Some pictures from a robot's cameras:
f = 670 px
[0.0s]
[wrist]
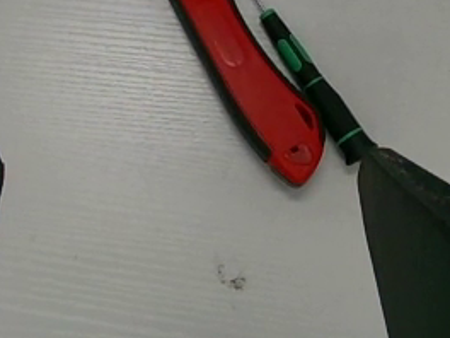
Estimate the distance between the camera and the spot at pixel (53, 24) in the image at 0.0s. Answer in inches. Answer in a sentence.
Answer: Relative to the camera, the spot at pixel (53, 24) in the image at 0.0s sits at a depth of 14.5 inches.
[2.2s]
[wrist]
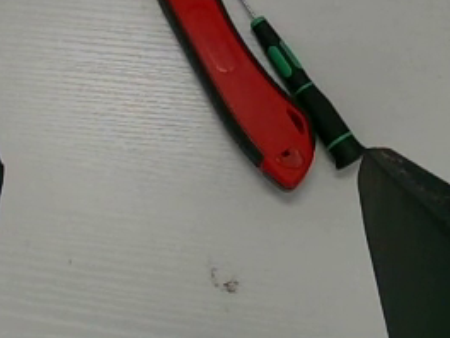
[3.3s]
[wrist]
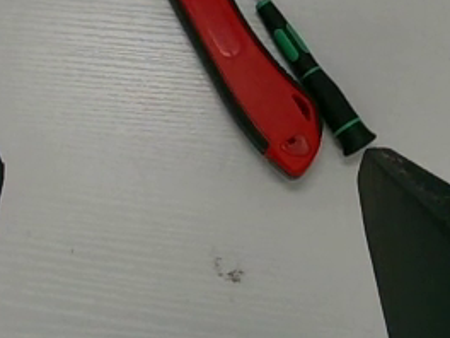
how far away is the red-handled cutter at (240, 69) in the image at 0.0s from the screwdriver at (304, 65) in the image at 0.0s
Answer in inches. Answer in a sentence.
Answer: The red-handled cutter at (240, 69) in the image at 0.0s lies at a distance from the screwdriver at (304, 65) in the image at 0.0s of about 1.4 inches.
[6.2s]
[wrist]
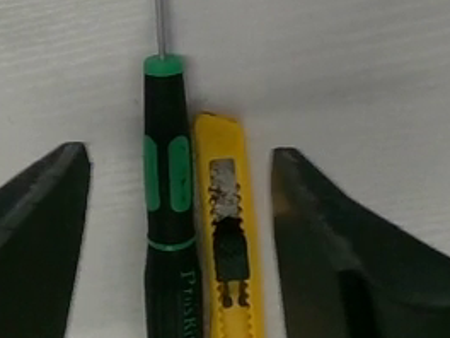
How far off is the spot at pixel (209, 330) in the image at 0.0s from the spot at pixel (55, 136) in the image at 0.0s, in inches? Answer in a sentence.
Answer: In the real scene, the spot at pixel (55, 136) in the image at 0.0s and the spot at pixel (209, 330) in the image at 0.0s are separated by 5.1 inches, point to point.
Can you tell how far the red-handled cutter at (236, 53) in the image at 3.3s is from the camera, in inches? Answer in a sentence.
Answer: The red-handled cutter at (236, 53) in the image at 3.3s lies at roughly 13.3 inches from the camera.
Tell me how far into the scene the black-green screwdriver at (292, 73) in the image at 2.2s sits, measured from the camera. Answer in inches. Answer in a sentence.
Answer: Measured from the camera, the black-green screwdriver at (292, 73) in the image at 2.2s is 14.2 inches away.
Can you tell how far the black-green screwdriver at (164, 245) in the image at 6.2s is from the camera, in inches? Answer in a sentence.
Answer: The camera is separated from the black-green screwdriver at (164, 245) in the image at 6.2s by 7.1 inches.
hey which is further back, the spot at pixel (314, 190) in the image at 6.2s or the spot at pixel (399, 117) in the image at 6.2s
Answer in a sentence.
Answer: Depth comparison of the spot at pixel (314, 190) in the image at 6.2s and the spot at pixel (399, 117) in the image at 6.2s: the farther is the spot at pixel (399, 117) in the image at 6.2s.
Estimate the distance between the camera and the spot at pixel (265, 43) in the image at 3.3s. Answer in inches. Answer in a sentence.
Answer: From where the picture was taken, the spot at pixel (265, 43) in the image at 3.3s is about 14.3 inches away.
